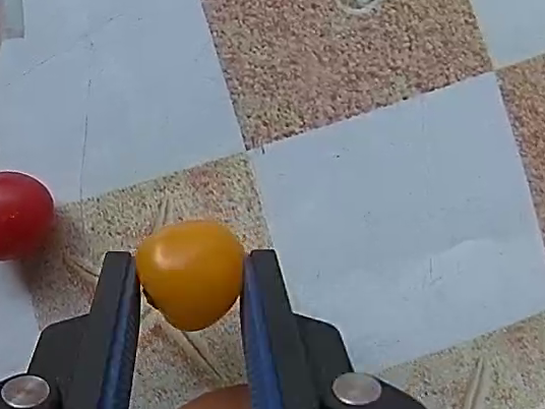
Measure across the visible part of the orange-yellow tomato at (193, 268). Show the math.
Actual size ≈ 2.0 cm
Edge pixels: (171, 224), (218, 318)
Size in pixels = √((218 - 171)² + (318 - 224)²) = 105 px
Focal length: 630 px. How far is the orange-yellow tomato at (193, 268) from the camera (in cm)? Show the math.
Distance = focal length × actual size / size in pixels = 630 × 2.0 / 105 = 12.0 cm
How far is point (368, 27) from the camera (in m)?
0.150
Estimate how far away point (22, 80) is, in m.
0.166
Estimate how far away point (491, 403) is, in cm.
13.3
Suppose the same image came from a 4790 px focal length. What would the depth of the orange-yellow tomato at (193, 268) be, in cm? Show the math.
Distance = focal length × actual size / size in pixels = 4790 × 2.0 / 105 = 91.2 cm
